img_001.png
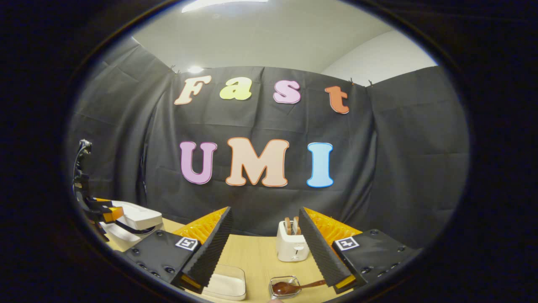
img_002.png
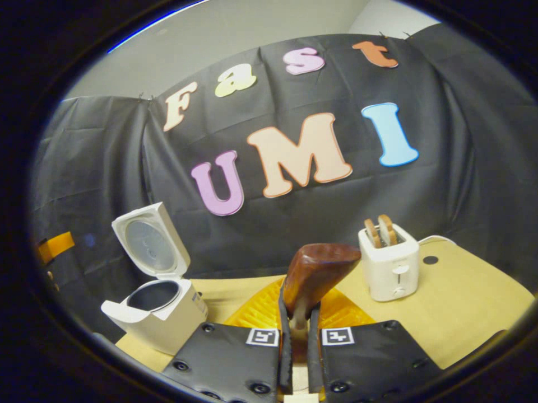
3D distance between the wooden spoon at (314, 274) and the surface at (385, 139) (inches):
26
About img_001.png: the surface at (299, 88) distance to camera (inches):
37
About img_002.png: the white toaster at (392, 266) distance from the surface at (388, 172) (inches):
16
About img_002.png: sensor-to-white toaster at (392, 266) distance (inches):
11
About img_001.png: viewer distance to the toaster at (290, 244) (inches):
15
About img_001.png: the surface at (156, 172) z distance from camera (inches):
26
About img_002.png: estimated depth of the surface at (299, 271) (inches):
3
